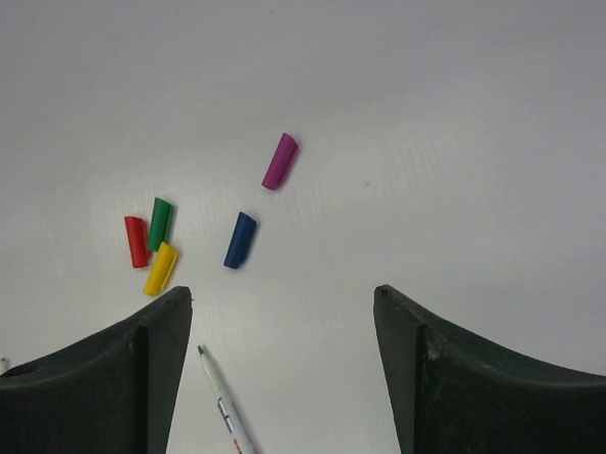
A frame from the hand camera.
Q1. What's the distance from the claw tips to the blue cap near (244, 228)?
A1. 15.1 centimeters.

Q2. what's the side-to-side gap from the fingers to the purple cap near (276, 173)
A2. Left 0.5 centimeters.

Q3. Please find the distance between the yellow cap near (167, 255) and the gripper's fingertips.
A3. 18.2 centimeters.

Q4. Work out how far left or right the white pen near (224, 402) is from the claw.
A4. Left 4.2 centimeters.

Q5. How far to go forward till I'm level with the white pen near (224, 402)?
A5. 1.3 centimeters.

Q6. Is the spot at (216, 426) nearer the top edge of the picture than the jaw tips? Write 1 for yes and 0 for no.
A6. 0.

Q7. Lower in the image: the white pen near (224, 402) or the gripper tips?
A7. The white pen near (224, 402).

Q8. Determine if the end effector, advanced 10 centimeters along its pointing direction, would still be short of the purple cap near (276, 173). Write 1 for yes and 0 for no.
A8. 1

